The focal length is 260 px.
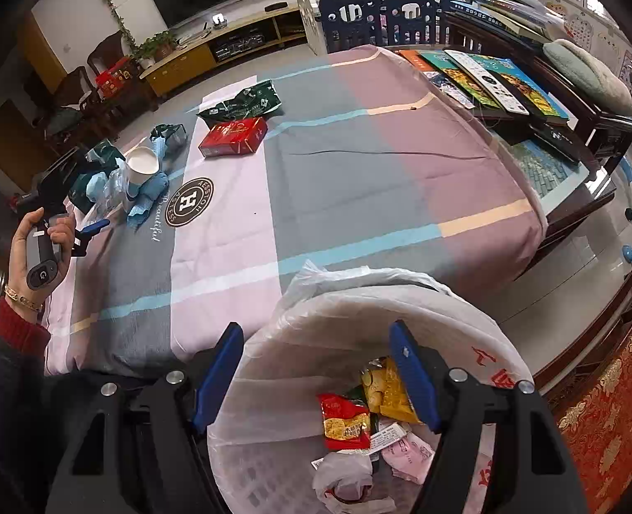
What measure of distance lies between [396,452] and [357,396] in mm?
99

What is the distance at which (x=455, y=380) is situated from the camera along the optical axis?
0.07m

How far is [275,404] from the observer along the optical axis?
0.746ft

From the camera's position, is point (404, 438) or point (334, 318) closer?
point (334, 318)

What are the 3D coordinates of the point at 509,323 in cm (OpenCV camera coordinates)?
(54.8, 18.6, 55.0)

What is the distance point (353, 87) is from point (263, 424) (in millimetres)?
478

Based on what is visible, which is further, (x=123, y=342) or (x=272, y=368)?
(x=123, y=342)

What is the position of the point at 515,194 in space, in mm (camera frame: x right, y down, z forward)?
(220, -70, 212)

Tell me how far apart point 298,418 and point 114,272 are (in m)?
0.32

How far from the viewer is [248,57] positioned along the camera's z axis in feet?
5.57

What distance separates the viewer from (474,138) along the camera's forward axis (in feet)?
0.81

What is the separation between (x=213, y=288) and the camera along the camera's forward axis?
238mm

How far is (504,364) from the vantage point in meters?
0.15

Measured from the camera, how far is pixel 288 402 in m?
0.24

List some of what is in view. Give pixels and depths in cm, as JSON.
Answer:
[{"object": "remote", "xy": [486, 81], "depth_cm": 25.6}, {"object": "white bag", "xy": [405, 297], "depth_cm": 18.5}, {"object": "red box", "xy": [234, 136], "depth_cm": 30.9}, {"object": "white cup", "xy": [141, 162], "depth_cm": 27.8}, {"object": "dark green wrapper", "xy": [242, 101], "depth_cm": 33.6}]

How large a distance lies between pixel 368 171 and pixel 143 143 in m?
0.49

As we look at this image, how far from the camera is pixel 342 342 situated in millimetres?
241

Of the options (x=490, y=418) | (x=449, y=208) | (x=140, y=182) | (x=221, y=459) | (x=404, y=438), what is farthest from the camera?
(x=140, y=182)
